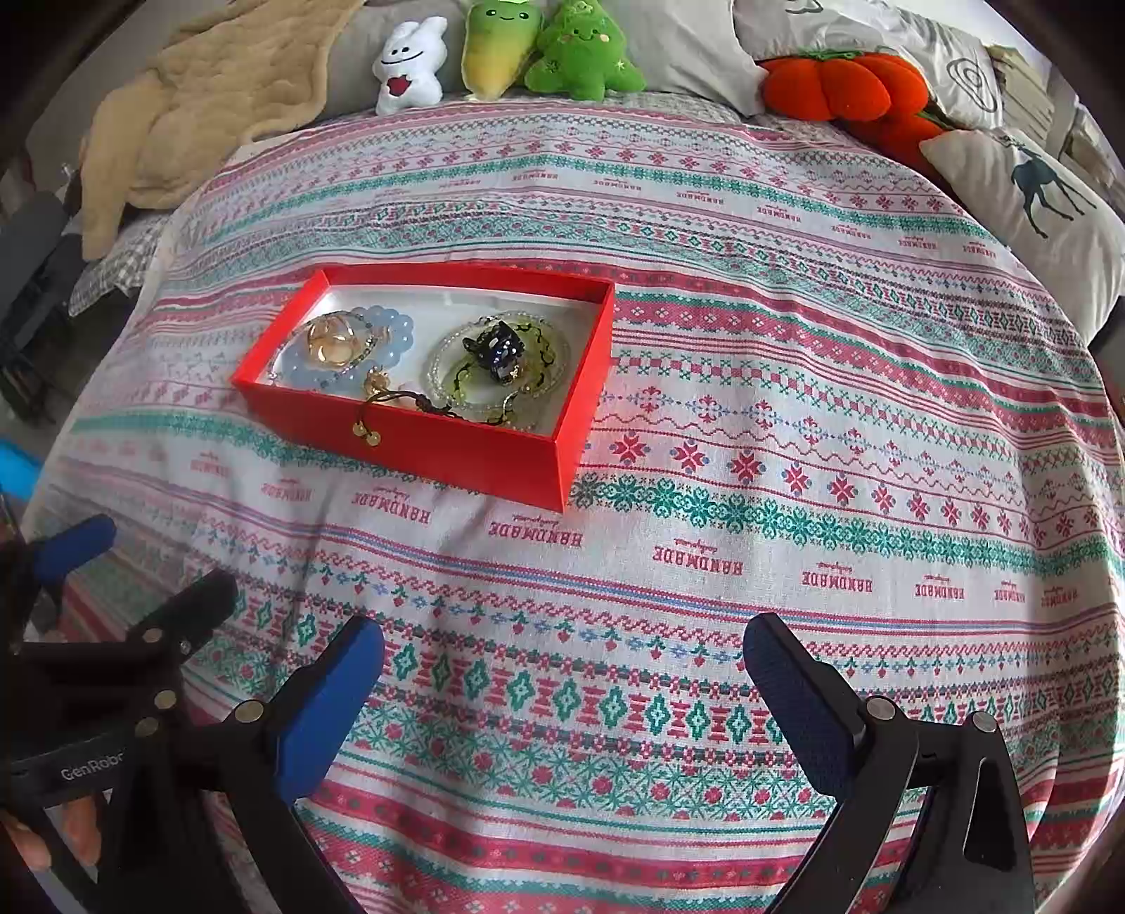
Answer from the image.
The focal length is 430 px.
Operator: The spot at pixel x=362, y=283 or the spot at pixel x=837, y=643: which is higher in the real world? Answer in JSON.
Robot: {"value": "spot at pixel x=362, y=283"}
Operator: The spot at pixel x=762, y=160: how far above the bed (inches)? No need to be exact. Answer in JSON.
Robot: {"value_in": 1}
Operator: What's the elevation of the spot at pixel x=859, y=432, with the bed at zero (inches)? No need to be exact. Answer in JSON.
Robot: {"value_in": 0}
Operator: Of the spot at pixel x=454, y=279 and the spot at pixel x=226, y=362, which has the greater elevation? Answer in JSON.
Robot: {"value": "spot at pixel x=454, y=279"}
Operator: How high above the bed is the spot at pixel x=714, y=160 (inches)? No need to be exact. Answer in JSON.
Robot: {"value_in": 1}
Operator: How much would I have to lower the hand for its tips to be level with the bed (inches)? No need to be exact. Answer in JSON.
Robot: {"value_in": 2}
